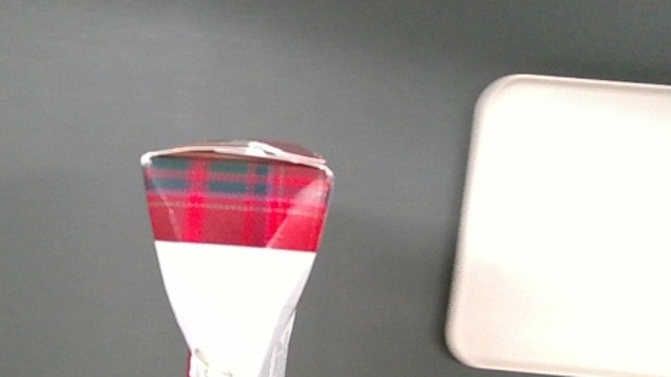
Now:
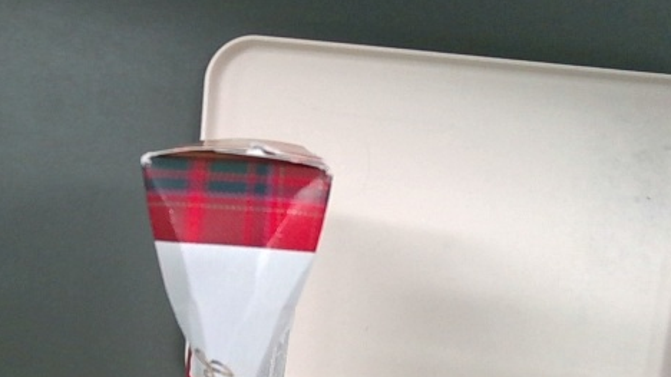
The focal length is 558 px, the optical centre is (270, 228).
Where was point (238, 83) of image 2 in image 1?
[502, 114]
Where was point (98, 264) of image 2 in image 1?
[376, 261]
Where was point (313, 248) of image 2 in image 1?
moved
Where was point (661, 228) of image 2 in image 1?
out of view
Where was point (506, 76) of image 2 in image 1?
out of view
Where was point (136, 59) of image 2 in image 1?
[417, 94]
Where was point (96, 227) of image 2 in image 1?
[377, 231]
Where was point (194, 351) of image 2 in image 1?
moved
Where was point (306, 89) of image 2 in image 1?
[558, 118]
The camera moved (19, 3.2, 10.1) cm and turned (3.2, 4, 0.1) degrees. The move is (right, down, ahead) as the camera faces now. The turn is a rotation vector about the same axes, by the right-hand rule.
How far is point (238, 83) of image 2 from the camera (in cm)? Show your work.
In image 1: (502, 114)
Lens distortion: small
Without the rotation = (502, 114) rotated by (-3.2, -4, -0.1) degrees = (455, 148)
Parallax in x = 455 − 238 = 217 px
Pixels from centre = 455 − 270 = 185 px
Depth = (focal length × move right − pixels from centre × move ahead) / parallax = (558 × 19 − 185 × 10.1) / 217 = (10602 − 1868.5) / 217 = 8733.5 / 217 = 40.2 cm
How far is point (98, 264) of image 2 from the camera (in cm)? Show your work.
In image 1: (376, 261)
Lens distortion: small
Without the rotation = (376, 261) rotated by (-3.2, -4, -0.1) degrees = (337, 292)
Parallax in x = 337 − 98 = 239 px
Pixels from centre = 337 − 270 = 67 px
Depth = (focal length × move right − pixels from centre × move ahead) / parallax = (558 × 19 − 67 × 10.1) / 239 = (10602 − 676.7) / 239 = 9925.3 / 239 = 41.5 cm
